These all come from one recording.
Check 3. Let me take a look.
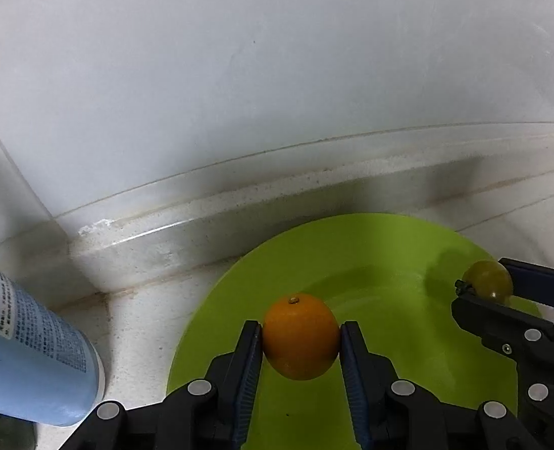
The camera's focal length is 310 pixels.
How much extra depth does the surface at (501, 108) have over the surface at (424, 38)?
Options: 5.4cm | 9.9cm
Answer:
5.4cm
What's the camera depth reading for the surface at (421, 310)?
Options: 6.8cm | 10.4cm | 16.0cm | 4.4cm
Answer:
16.0cm
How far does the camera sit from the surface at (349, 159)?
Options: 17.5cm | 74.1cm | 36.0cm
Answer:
17.5cm
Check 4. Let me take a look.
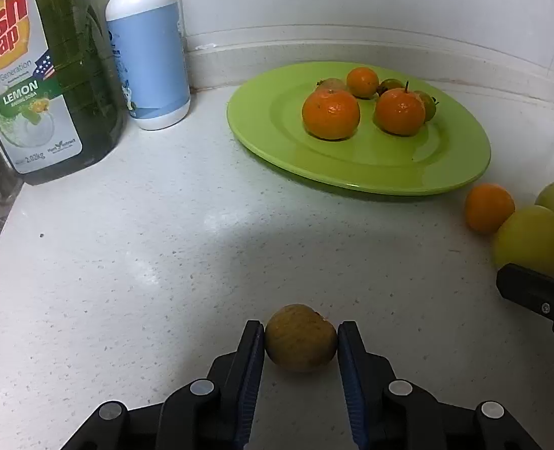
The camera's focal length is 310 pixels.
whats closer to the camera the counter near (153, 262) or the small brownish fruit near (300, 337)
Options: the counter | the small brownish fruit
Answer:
the small brownish fruit
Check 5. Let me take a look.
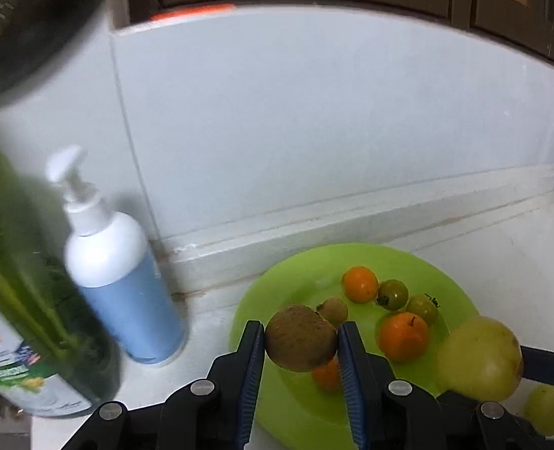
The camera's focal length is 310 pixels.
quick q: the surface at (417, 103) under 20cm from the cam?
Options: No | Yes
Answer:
No
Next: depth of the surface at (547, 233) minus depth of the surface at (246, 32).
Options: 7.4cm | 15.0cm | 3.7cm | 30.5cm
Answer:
15.0cm
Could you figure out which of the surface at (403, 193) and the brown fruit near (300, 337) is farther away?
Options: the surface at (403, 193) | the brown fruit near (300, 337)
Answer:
the surface at (403, 193)
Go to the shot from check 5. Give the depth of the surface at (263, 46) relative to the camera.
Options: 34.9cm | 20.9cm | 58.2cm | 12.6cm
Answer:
20.9cm
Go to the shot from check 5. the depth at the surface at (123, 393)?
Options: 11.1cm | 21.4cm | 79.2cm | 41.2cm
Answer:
21.4cm
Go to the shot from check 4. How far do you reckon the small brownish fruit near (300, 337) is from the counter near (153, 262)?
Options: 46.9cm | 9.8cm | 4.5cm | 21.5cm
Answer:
9.8cm
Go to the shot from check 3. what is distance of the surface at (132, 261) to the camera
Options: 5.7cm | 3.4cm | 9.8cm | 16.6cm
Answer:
16.6cm
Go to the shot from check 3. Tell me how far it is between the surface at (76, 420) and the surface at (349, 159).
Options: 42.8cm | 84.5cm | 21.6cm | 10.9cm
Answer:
21.6cm
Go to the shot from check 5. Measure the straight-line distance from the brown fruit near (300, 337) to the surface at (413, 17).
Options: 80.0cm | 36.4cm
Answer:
36.4cm
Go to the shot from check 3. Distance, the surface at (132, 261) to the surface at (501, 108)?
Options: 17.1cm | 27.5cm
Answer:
27.5cm
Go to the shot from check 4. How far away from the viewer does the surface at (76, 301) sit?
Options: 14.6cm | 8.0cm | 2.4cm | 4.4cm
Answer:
14.6cm
